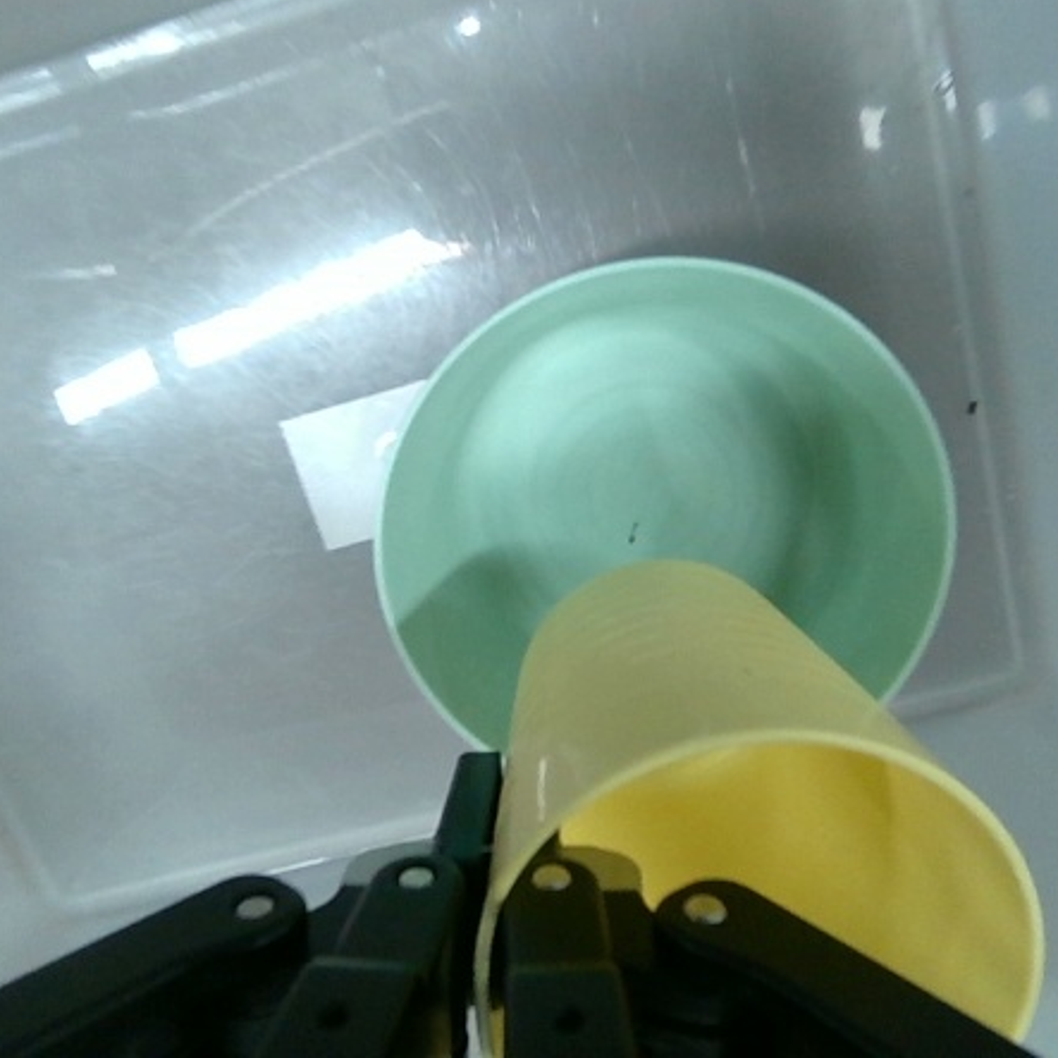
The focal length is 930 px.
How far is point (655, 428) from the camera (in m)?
0.230
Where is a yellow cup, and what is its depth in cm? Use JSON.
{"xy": [691, 741], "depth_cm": 12.0}
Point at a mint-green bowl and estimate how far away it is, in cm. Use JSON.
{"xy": [660, 407], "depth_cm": 22.8}
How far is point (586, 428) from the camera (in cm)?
22.9
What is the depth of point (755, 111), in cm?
21.1
